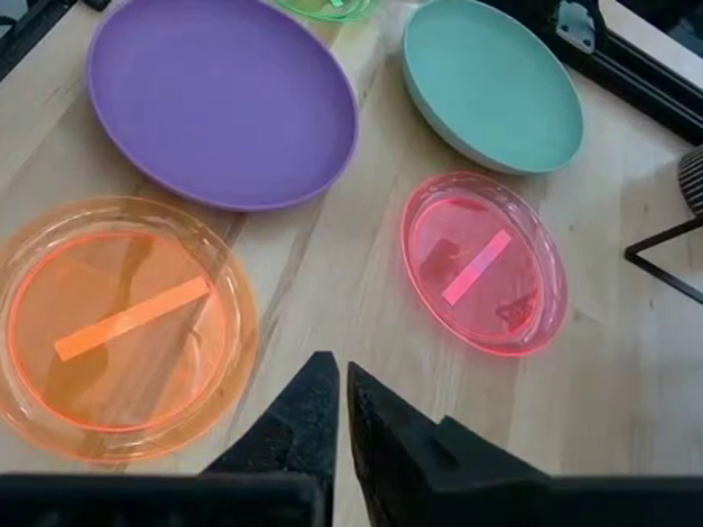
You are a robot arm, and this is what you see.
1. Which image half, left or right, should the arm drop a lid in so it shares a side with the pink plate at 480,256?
right
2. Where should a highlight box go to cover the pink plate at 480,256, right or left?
right
